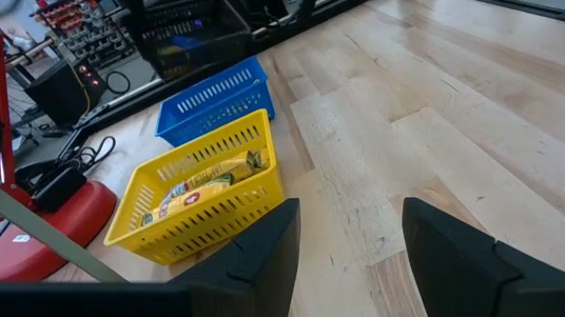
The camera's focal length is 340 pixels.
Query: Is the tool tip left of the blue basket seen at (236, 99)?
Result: No
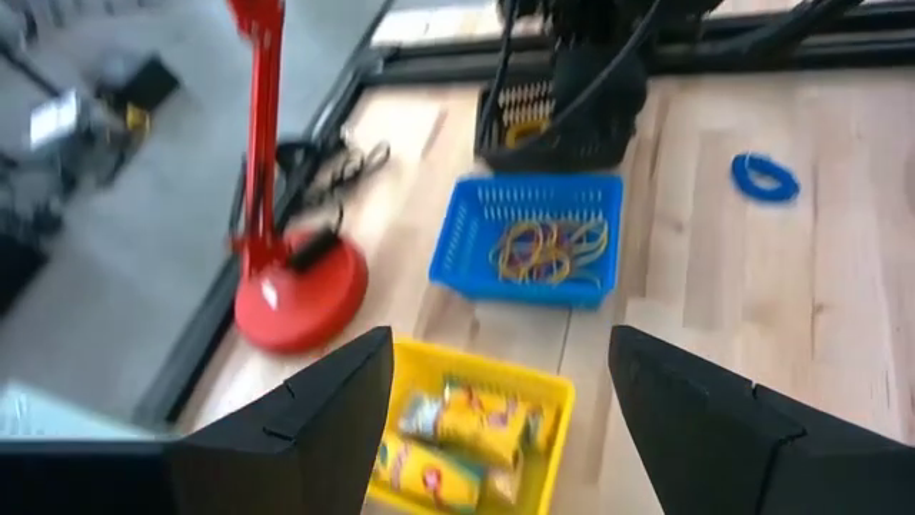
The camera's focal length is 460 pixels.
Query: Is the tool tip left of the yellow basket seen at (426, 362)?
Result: No
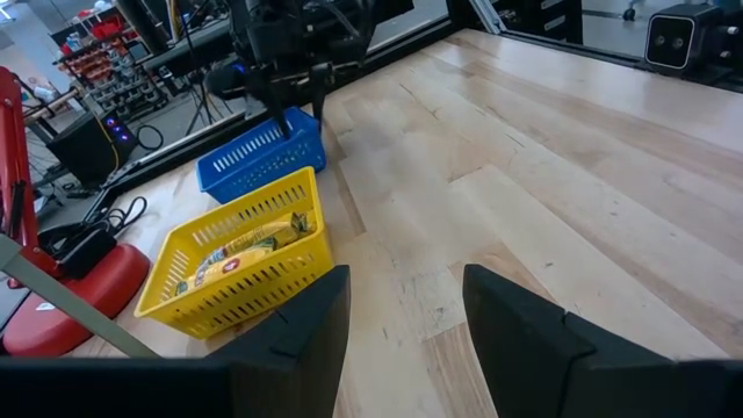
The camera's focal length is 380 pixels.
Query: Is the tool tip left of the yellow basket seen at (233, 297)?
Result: No
